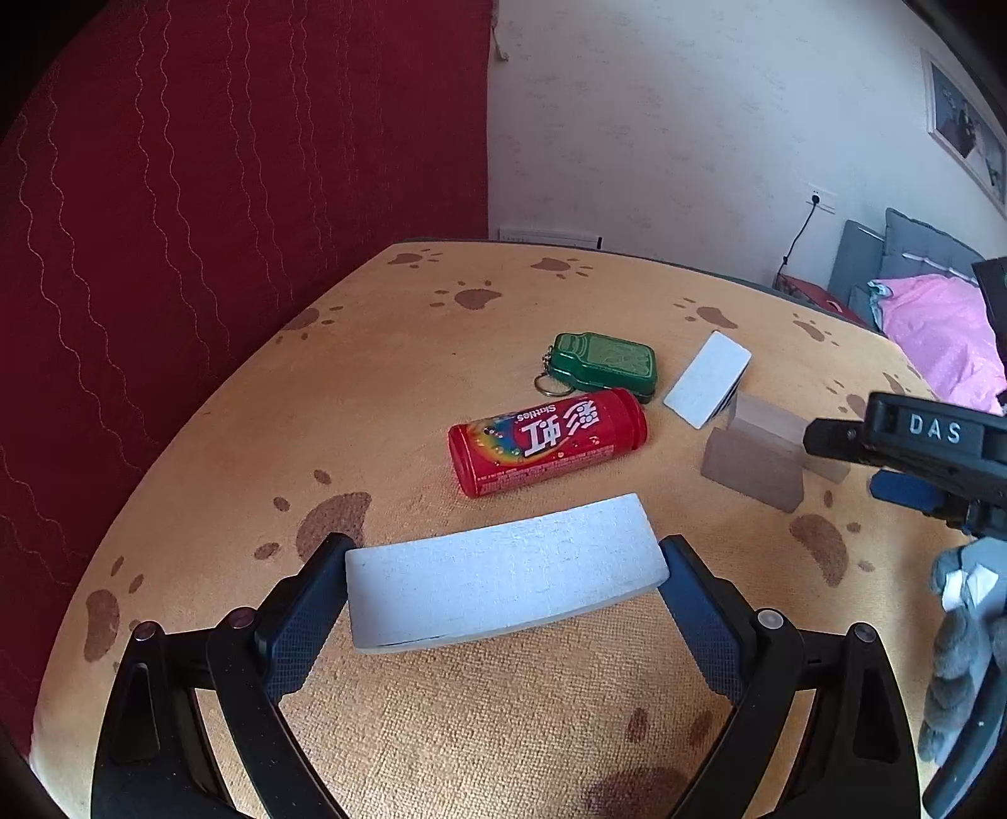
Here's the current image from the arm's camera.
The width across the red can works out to 3.2 cm.
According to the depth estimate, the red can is 16.5 cm from the camera.
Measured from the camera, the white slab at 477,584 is 9.7 cm away.
